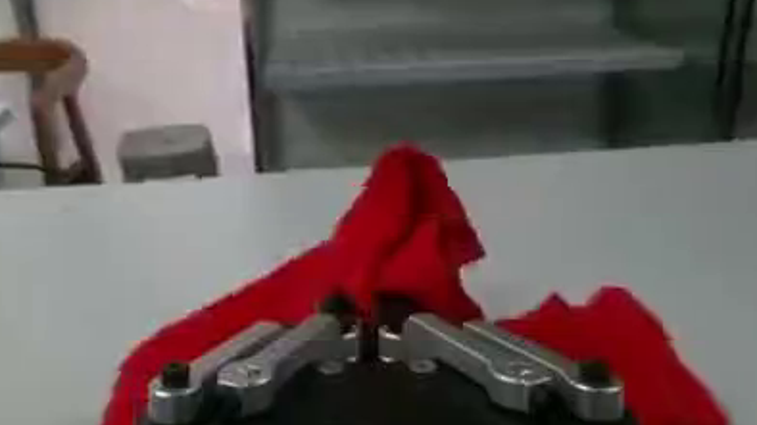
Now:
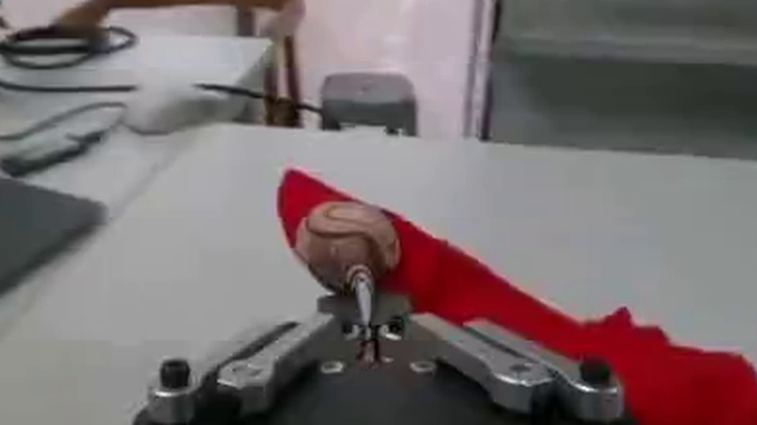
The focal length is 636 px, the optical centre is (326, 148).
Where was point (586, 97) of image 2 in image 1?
[373, 123]
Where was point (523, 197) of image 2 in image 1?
[172, 228]
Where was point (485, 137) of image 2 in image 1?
[261, 169]
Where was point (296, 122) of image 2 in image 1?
[93, 183]
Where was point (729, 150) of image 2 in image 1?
[505, 157]
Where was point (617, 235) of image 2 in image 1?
[242, 252]
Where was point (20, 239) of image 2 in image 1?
out of view
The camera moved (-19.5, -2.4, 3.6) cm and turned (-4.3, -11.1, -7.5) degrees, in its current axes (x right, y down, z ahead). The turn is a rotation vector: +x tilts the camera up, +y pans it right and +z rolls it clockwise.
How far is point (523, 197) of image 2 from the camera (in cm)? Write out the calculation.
Match in image 1: (172, 228)
Lens distortion: small
Without the rotation = (172, 228) rotated by (4.3, 11.1, 7.5) degrees = (293, 166)
Disparity in x = 293 - 523 = -230 px
Pixels from centre = 293 - 326 = -33 px
Depth = (focal length * move right - pixels from centre * move ahead) / disparity = (636 * (-19.5) - (-33) * 3.6) / (-230) = (-12402 - (-118.8)) / (-230) = -12283.2 / (-230) = 53.4 cm
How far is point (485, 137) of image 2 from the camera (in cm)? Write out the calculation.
Match in image 1: (261, 169)
Lens distortion: small
Without the rotation = (261, 169) rotated by (4.3, 11.1, 7.5) degrees = (385, 121)
Disparity in x = 385 - 485 = -100 px
Pixels from centre = 385 - 326 = 59 px
Depth = (focal length * move right - pixels from centre * move ahead) / disparity = (636 * (-19.5) - 59 * 3.6) / (-100) = (-12402 - 212.4) / (-100) = -12614.4 / (-100) = 126.1 cm
